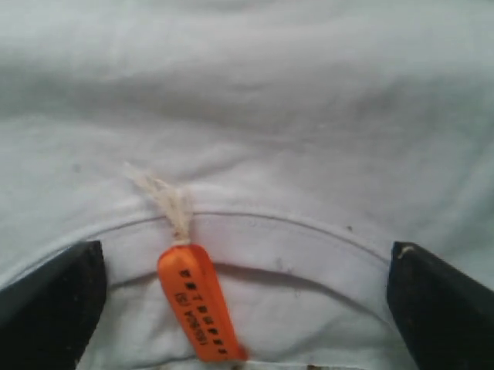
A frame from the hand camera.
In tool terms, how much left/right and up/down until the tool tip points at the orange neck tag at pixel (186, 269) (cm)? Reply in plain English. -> Correction is 1.9 cm left and 0.5 cm up.
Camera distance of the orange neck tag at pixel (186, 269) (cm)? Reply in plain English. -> 11.1 cm, roughly.
